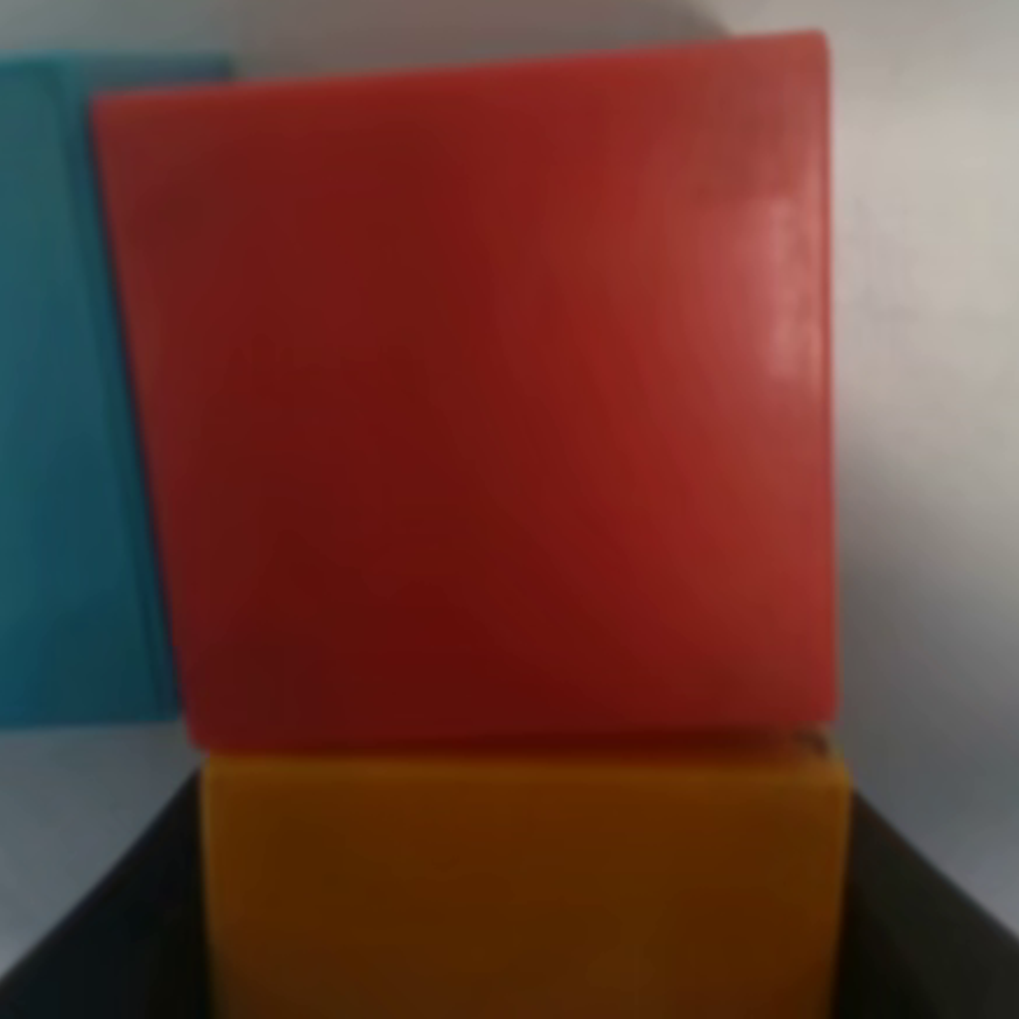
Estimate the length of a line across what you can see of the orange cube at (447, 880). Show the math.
Physical size ≈ 4.1 cm
Edge pixels: (204, 880), (845, 880)
Apparent size = 845 - 204 = 641 px
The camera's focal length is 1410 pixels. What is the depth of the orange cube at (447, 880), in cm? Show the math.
Distance = focal length × physical size / apparent size = 1410 × 4.1 / 641 = 9.0 cm
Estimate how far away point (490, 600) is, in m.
0.089
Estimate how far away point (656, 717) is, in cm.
9.1
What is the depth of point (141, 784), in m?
0.137
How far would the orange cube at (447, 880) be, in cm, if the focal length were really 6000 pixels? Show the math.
Distance = focal length × physical size / apparent size = 6000 × 4.1 / 641 = 38.4 cm
